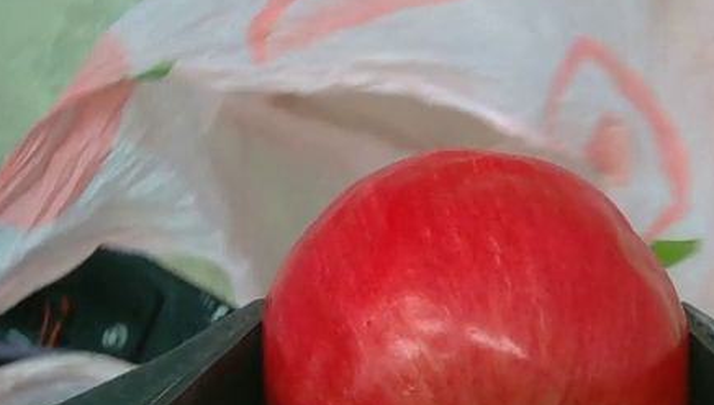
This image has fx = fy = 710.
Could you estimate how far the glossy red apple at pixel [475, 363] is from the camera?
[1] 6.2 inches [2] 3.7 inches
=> [2]
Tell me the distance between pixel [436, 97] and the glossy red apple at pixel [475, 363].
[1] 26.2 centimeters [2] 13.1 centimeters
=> [2]
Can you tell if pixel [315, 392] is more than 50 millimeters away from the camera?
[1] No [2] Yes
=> [2]
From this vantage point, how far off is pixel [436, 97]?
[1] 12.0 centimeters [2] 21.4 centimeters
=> [2]
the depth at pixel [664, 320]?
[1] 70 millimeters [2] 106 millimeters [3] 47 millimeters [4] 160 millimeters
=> [2]
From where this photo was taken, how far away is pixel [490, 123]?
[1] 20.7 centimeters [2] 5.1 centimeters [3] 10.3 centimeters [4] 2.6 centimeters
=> [1]
